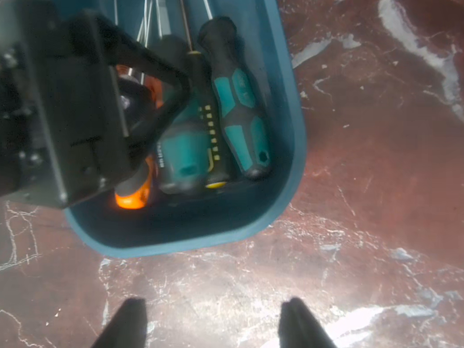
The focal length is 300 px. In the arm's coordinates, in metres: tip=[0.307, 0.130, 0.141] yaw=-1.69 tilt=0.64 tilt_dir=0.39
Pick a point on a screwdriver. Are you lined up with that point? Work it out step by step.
Screwdriver: pixel (243, 115)
Spot straight below the gripper: (275, 234)
Gap right in the image ≈ -0.014 m
Gap up in the image ≈ 0.076 m
Image right, in the arm's axes = (cos(yaw), sin(yaw)) = (cos(-1.69), sin(-1.69)) = (-0.119, -0.993)
Image up, in the arm's axes = (-sin(yaw), cos(yaw)) = (0.993, -0.119)
Move = gap right × image right + gap up × image up = -0.014 × (-0.119, -0.993) + 0.076 × (0.993, -0.119) = (0.077, 0.005) m
Goal = tip + move = (0.307, 0.130) + (0.077, 0.005) = (0.384, 0.135) m
Distance to move = √(0.077² + 0.005²) = 0.077 m
Lined up (within 0.02 m)? 0.077 ≥ 0.02, so no
